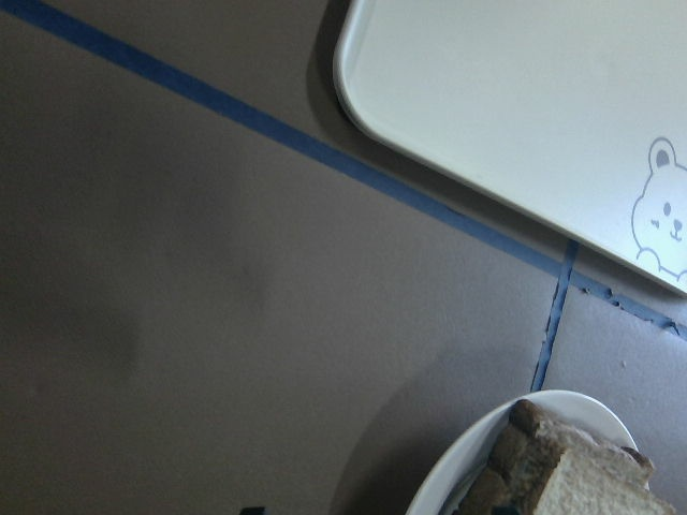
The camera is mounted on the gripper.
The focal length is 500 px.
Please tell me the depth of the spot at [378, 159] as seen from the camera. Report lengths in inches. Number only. 10.1
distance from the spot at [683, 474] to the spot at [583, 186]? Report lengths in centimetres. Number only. 24.8
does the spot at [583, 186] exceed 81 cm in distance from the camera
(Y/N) N
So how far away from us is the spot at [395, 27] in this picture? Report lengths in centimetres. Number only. 25.8
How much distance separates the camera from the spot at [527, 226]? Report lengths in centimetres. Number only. 30.5
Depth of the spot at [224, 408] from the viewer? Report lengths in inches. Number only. 8.7
